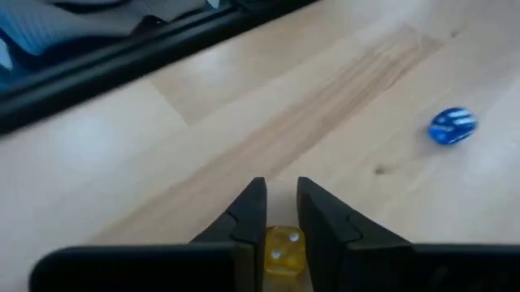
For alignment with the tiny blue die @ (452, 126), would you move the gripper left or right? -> right
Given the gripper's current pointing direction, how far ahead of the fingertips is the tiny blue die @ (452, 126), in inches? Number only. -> 1.0
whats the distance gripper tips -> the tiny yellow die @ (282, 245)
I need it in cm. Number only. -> 2.4
